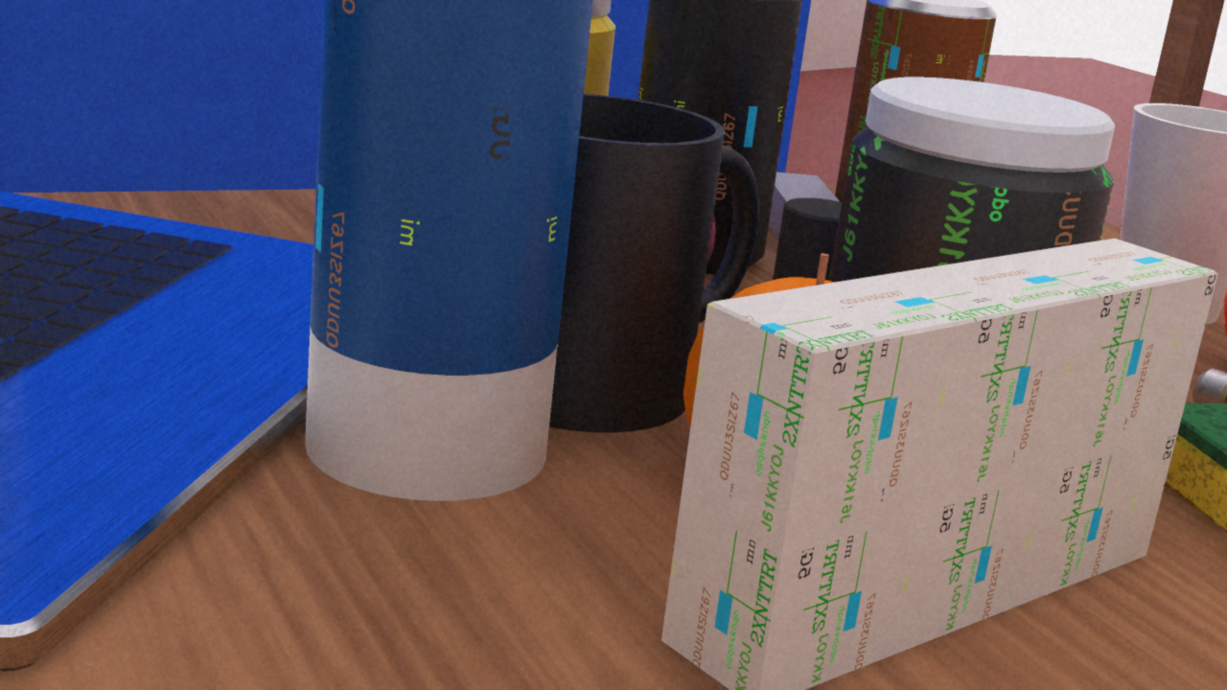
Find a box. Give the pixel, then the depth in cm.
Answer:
[923,452], 37.0 cm

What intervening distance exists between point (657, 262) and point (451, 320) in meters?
0.091

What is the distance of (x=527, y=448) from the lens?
0.462 meters

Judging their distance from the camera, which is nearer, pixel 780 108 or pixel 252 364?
pixel 252 364

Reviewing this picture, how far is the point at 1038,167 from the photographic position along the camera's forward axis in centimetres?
48.1

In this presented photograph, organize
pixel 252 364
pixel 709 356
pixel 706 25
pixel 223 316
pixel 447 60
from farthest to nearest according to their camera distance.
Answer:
pixel 706 25 > pixel 223 316 > pixel 252 364 > pixel 447 60 > pixel 709 356

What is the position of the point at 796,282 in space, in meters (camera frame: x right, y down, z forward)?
(0.056, -0.019, 0.464)

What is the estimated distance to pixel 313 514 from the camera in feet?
1.419

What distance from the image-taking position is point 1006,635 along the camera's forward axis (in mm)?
410

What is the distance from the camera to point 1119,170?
4293mm

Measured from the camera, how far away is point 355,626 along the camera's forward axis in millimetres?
378

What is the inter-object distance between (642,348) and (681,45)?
20.6 cm

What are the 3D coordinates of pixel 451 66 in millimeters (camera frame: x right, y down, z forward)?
(-43, -74, 405)

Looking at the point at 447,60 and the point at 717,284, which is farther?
the point at 717,284

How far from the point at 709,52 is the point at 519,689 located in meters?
0.369

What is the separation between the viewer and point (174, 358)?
0.499 meters

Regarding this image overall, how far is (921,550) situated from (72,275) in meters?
0.339

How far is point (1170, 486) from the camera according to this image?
51.7 cm
